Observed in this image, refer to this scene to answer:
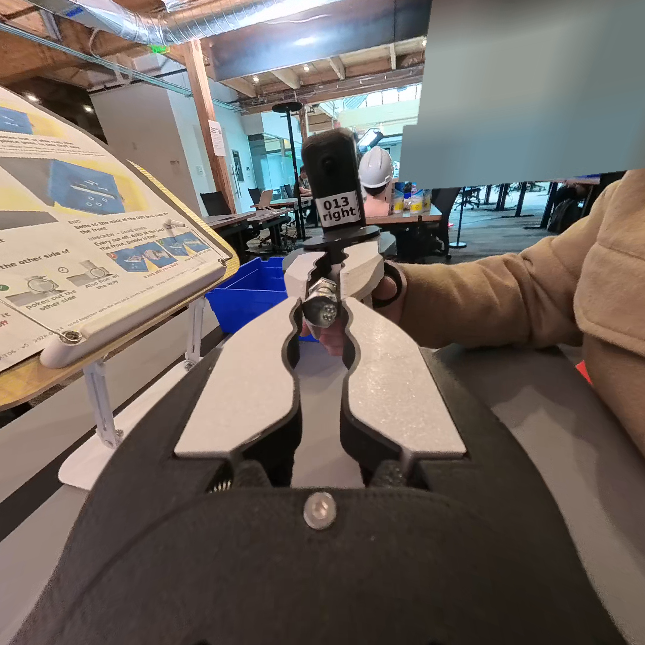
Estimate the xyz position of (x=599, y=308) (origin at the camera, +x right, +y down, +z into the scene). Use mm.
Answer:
(260, -13, 254)

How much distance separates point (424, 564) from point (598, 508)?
0.301 metres

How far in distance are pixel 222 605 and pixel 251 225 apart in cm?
357.2

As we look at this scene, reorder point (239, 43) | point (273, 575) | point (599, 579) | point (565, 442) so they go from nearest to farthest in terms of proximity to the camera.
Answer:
point (273, 575)
point (599, 579)
point (565, 442)
point (239, 43)

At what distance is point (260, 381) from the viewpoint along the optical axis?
3.17 inches

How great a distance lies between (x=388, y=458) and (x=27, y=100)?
23.99 inches

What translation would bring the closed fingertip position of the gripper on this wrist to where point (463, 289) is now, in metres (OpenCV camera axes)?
(0.175, -0.031, 0.195)

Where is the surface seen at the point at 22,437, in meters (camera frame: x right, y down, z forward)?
(-0.391, 0.150, 0.353)

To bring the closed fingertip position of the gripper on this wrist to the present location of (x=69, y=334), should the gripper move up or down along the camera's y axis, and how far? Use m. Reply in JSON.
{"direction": "down", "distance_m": 0.019}

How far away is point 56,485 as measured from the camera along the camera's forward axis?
288 mm

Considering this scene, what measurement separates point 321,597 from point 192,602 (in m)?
0.019

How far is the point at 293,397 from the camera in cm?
7.6

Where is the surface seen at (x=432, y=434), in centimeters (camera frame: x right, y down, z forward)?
(2.7, 2.7, 6.6)

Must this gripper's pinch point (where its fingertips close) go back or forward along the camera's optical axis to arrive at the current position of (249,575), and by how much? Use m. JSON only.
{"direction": "back", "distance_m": 0.101}

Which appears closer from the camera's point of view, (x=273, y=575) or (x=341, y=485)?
(x=273, y=575)

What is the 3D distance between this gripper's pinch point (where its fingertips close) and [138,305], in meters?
0.187

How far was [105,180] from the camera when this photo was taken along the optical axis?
1.091 ft

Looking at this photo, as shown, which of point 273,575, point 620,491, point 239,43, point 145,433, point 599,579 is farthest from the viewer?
point 239,43

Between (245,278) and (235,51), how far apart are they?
189.27 inches

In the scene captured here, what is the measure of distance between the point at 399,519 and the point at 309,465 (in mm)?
261

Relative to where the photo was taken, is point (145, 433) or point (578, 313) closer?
point (145, 433)

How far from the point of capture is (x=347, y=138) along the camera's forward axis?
0.715 feet

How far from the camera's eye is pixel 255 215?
3435 mm

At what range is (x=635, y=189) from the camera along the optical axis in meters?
0.243

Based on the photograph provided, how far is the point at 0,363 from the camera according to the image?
17.5cm

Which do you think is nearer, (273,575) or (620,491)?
(273,575)

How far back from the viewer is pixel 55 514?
26.1 cm
